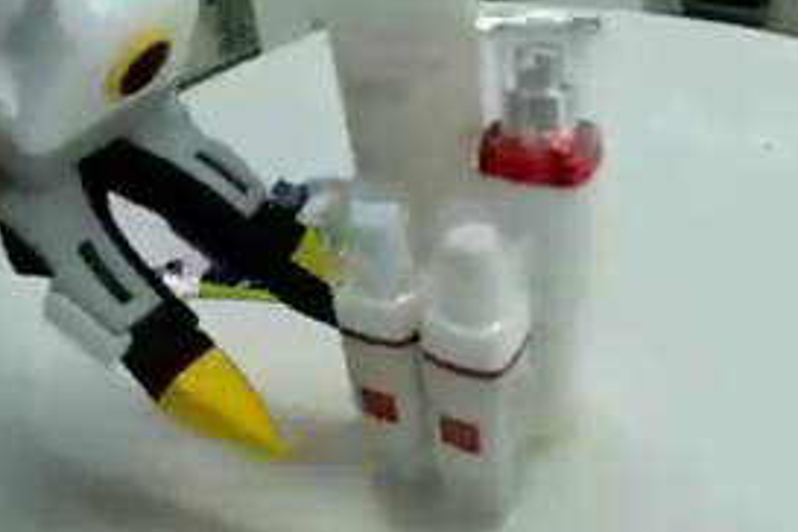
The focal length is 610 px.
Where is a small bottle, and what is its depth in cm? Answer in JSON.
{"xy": [477, 320], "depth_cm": 16.9}
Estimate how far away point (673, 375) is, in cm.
26.9
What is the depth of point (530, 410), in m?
0.24
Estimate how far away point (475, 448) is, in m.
0.19
